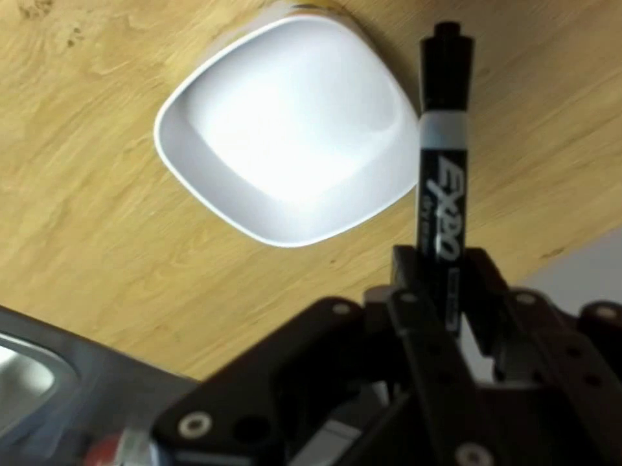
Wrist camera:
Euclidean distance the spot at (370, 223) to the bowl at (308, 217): 0.083 metres
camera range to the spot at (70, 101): 0.384 metres
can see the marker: yes
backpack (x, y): no backpack in view
